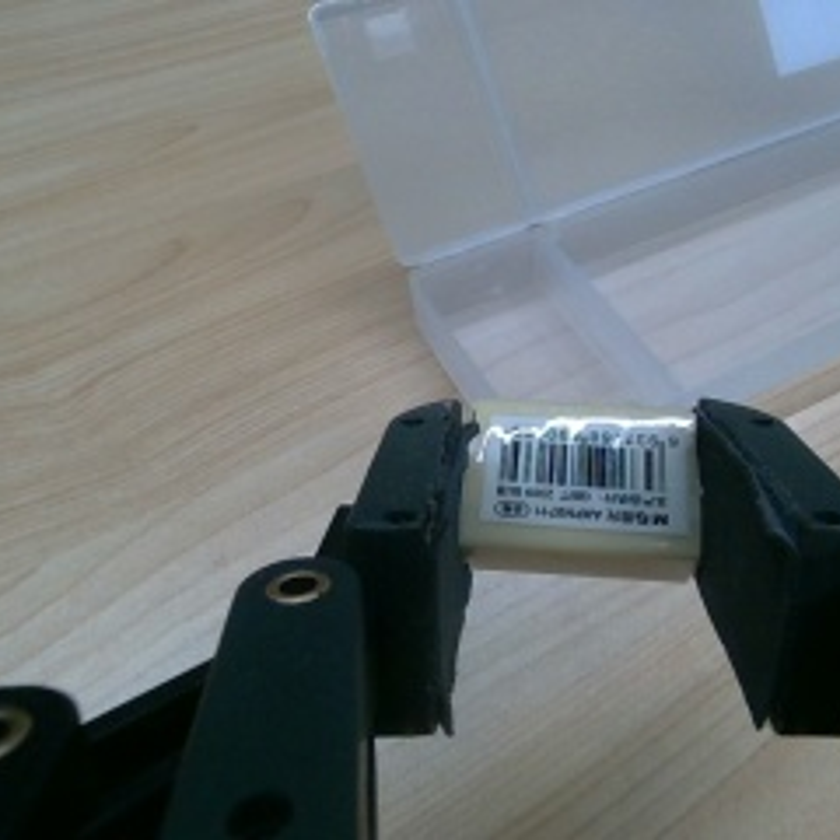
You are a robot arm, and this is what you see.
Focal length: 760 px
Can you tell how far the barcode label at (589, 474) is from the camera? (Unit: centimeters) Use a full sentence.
From the lens, the barcode label at (589, 474) is about 9.2 cm away.

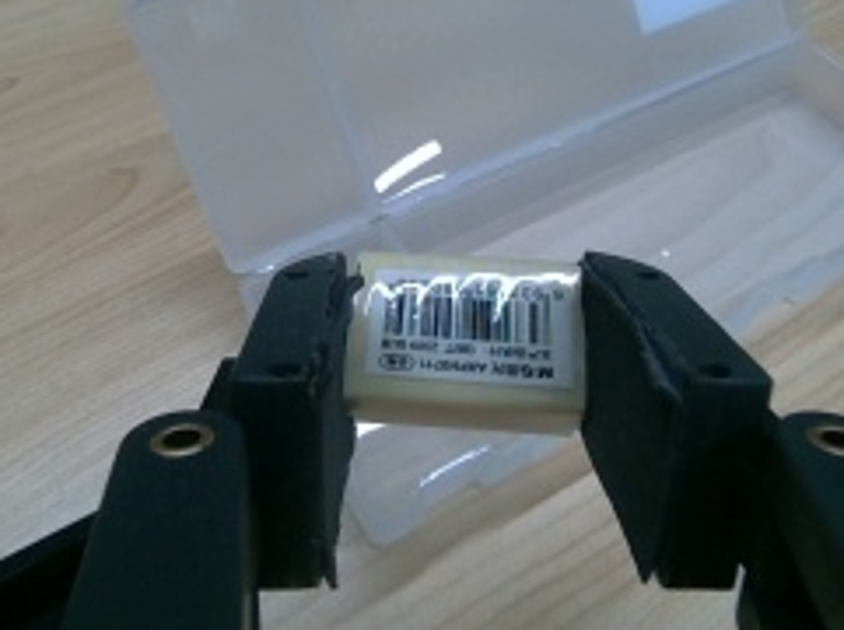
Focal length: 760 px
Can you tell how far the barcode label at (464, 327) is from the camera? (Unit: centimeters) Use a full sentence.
From the lens, the barcode label at (464, 327) is about 9.2 cm away.

